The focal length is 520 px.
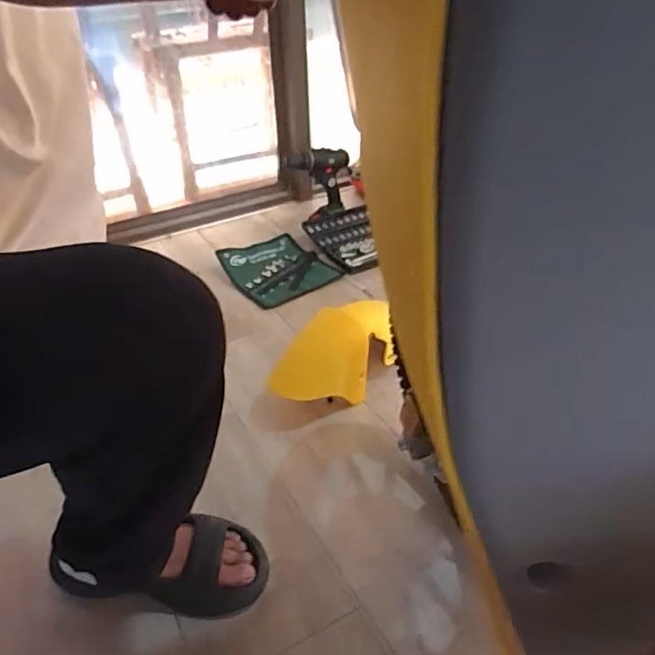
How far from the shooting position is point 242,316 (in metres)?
1.103

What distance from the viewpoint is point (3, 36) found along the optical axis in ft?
2.252

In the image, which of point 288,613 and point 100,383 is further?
point 288,613

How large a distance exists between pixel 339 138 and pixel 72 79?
0.673 metres

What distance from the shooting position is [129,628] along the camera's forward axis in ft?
1.877

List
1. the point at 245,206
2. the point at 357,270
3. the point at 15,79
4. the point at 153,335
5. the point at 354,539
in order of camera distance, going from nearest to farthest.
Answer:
the point at 153,335
the point at 354,539
the point at 15,79
the point at 357,270
the point at 245,206

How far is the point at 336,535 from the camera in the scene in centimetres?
66.4

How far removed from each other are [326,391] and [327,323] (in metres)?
0.111

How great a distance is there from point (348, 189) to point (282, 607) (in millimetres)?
1309

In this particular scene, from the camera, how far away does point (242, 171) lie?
172.4cm

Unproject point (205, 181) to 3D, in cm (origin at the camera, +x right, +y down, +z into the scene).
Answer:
(-40.0, -46.6, 172.3)

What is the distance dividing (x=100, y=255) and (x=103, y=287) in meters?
0.033

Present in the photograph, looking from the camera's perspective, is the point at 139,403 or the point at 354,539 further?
the point at 354,539

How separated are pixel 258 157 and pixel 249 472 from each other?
1.243 meters

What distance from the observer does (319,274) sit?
1222mm

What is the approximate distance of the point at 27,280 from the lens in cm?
35.6

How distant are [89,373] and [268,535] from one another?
368mm

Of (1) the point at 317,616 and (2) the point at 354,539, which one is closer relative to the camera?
(1) the point at 317,616

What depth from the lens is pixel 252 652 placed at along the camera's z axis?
55.6 centimetres

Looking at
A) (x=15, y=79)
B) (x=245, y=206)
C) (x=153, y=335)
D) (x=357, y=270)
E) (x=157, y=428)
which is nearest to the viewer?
(x=153, y=335)

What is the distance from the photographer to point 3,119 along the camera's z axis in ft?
2.464

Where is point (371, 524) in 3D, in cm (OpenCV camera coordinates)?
(5.8, 26.2, 67.8)

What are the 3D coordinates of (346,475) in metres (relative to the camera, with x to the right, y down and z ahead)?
(0.026, 0.215, 0.742)
